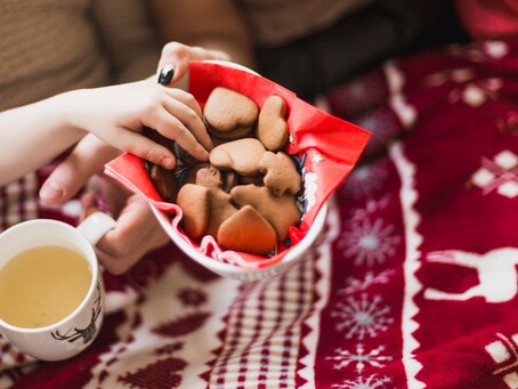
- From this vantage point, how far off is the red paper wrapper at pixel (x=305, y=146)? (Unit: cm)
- Estimated at 71.5 centimetres.
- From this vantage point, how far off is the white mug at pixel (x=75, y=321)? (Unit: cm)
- Estimated at 73.2 centimetres.
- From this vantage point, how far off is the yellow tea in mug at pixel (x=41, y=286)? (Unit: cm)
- Estimated at 76.5 centimetres.
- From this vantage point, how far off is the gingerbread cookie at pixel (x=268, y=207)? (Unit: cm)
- Estimated at 69.5 centimetres.
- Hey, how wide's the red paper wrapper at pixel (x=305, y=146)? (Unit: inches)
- About 7.0 inches.
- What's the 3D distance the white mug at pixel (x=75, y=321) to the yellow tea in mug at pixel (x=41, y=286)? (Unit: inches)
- They're about 2.0 inches apart.
